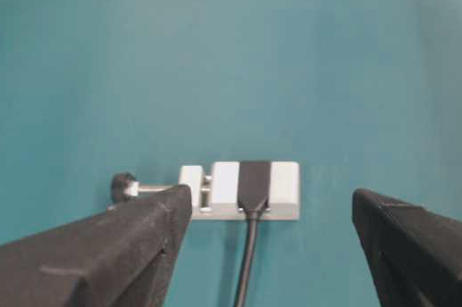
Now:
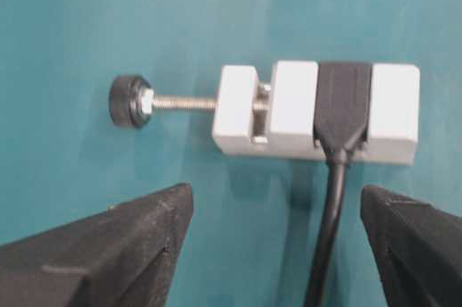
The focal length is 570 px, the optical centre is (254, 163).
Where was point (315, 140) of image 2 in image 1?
[239, 208]
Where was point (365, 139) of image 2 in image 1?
[267, 205]
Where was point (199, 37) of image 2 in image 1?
[166, 147]
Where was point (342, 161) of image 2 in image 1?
[255, 218]
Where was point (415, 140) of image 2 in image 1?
[297, 204]
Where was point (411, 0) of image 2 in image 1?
[298, 122]
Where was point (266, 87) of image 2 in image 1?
[208, 177]
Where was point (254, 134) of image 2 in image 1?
[202, 206]
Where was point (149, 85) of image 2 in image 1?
[135, 179]
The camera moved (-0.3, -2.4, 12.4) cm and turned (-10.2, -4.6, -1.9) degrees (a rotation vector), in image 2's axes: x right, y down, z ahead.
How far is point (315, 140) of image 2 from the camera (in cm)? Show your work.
Same point in image 1: (239, 208)
Lens distortion: small
Corrected for the turn = (239, 208) rotated by (10.2, 4.6, 1.9) degrees = (285, 106)
Parallax in y = 106 - 140 = -34 px
Pixels from centre = 106 - 163 = -57 px
Depth = (focal length * move down - pixels from centre * move ahead) / parallax = (570 * (-2.4) - (-57) * 12.4) / (-34) = (-1368 - (-706.8)) / (-34) = -661.2 / (-34) = 19.4 cm
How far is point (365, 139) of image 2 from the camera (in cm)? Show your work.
Same point in image 1: (267, 205)
Lens distortion: small
Corrected for the turn = (267, 205) rotated by (10.2, 4.6, 1.9) degrees = (313, 104)
Parallax in x = 313 - 365 = -52 px
Pixels from centre = 313 - 254 = 59 px
Depth = (focal length * move right - pixels from centre * move ahead) / parallax = (570 * (-0.3) - 59 * 12.4) / (-52) = (-171 - 731.6) / (-52) = -902.6 / (-52) = 17.4 cm
